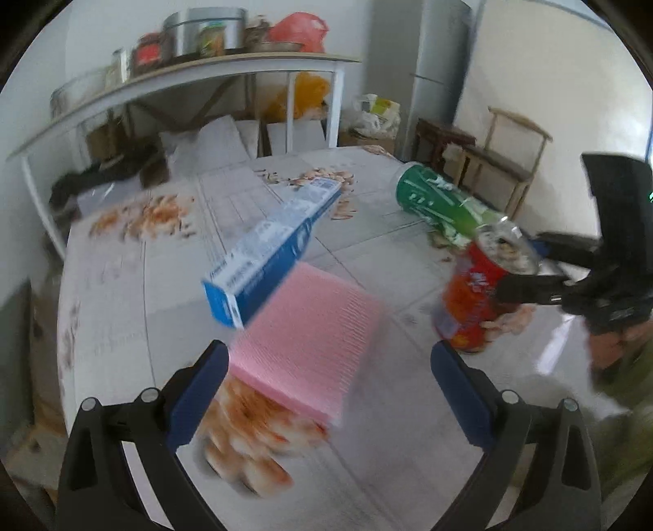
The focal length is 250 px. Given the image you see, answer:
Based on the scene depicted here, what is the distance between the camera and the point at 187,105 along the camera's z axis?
3.952 feet

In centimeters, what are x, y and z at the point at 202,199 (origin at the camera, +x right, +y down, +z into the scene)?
(-18.6, -11.2, 33.7)

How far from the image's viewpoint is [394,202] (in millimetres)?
354

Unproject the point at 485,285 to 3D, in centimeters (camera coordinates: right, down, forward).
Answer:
(10.2, 0.8, 13.7)

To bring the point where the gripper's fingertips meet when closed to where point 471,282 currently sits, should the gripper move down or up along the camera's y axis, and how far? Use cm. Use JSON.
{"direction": "up", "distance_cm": 2.9}

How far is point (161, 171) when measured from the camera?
0.842 metres

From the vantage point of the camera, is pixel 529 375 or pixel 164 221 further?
pixel 164 221

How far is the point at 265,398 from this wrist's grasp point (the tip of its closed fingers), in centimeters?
6.6

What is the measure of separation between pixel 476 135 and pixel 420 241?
5.941 feet

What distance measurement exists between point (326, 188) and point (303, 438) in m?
0.241

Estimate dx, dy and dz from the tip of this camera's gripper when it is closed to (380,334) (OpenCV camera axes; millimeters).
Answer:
(44, 14, 62)

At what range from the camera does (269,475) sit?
0.112 metres

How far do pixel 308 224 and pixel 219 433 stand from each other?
0.642 ft

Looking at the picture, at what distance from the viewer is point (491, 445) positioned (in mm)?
47

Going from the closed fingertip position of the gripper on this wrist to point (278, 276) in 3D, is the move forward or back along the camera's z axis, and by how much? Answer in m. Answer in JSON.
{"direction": "forward", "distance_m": 0.085}

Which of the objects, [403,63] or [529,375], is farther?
[403,63]

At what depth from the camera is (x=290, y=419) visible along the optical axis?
0.141m

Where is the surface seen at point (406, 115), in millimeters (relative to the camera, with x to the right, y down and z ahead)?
(604, -1174, 1525)

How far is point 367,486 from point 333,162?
0.494 metres

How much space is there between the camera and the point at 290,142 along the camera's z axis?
128.0 cm

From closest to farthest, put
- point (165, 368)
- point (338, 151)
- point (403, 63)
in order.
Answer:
point (165, 368)
point (338, 151)
point (403, 63)

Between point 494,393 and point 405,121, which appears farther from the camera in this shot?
point 405,121

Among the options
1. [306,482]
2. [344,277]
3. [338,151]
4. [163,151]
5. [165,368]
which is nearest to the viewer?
[306,482]

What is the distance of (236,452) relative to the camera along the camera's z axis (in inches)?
4.73

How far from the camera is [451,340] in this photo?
0.181 metres

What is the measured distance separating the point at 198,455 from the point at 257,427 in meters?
0.047

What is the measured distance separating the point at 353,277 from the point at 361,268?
16mm
